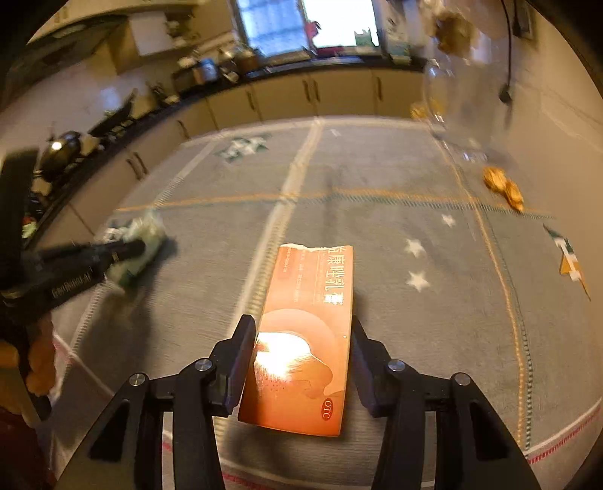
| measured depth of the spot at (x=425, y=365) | 11 cm. |
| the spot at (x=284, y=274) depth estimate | 13 cm. |
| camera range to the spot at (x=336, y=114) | 117 cm. |
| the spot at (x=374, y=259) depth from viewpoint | 17 cm. |
